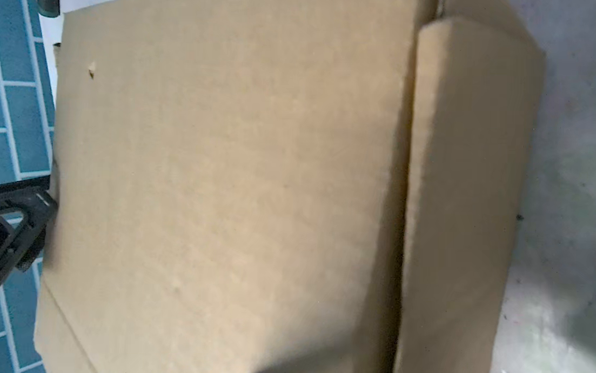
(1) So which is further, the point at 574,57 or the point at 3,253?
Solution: the point at 3,253
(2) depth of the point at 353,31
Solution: 7 centimeters
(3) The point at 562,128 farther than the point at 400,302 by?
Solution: 2 centimeters
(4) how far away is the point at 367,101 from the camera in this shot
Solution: 7 centimeters
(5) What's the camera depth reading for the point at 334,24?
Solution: 8 centimeters
